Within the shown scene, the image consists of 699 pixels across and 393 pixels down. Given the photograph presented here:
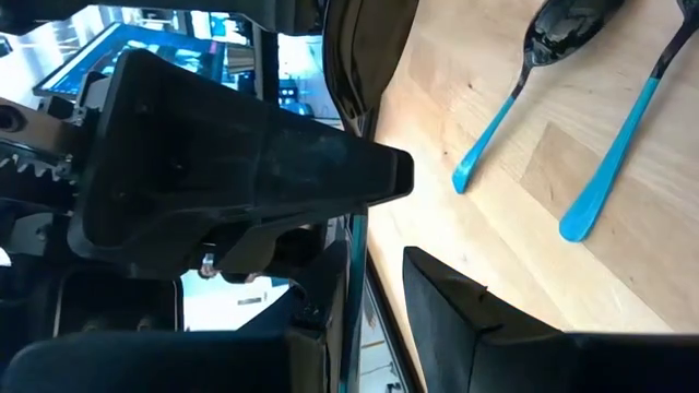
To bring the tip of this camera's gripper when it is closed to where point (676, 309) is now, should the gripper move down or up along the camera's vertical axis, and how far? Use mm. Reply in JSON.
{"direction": "down", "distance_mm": 31}

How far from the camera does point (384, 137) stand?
475mm

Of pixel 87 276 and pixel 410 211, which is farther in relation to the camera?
pixel 410 211

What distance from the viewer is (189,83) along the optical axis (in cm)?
9.4

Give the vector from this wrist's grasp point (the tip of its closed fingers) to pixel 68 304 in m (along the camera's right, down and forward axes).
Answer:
(-0.103, 0.015, 0.005)

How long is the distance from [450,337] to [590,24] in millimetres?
190

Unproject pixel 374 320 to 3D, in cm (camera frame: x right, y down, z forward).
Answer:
(3.2, 17.5, 51.5)

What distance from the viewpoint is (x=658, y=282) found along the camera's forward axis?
0.165m

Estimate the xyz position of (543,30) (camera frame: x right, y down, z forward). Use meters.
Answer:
(0.106, -0.094, 0.194)

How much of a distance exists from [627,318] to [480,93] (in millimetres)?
181

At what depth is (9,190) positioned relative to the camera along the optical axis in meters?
0.094

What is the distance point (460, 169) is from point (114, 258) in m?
0.263

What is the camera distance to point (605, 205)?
0.612ft

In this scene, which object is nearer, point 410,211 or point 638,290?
point 638,290

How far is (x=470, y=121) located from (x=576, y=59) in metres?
0.103

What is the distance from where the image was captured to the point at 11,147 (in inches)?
3.58

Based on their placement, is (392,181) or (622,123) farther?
(622,123)

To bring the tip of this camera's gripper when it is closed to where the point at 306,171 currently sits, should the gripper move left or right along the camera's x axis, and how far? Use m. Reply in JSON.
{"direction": "left", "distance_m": 0.021}

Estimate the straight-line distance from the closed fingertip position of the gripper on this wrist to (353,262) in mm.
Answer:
22

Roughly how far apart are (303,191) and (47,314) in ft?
0.306

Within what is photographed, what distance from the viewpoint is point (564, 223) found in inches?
8.30

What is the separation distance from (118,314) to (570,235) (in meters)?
0.228

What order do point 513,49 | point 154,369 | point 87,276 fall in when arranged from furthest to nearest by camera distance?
point 513,49 > point 87,276 > point 154,369

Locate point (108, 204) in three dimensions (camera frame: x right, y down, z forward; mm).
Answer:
(-61, 1, 88)

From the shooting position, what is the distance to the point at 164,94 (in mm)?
96

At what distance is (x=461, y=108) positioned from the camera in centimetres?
30.3

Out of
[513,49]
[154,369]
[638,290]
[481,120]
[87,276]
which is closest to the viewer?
[154,369]
